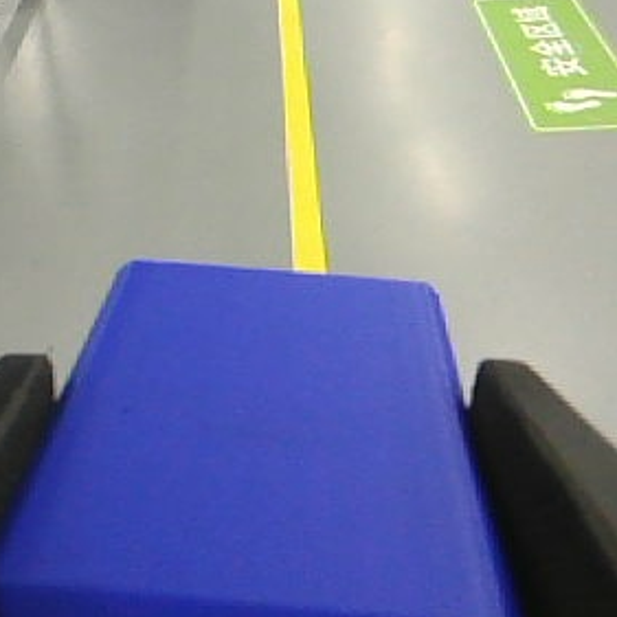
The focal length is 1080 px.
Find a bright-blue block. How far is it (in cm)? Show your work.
Position in the image: (247, 541)
Endpoints: (23, 493), (480, 496)
Size in the image = √((480 - 23)² + (496 - 493)²) = 457 px
Physical size ≈ 4.0 cm
Depth = focal length · physical size / size in the image = 1080 · 4.0 / 457 = 9.5 cm
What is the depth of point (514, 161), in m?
2.140
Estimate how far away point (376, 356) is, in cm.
11.6
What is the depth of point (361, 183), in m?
2.088
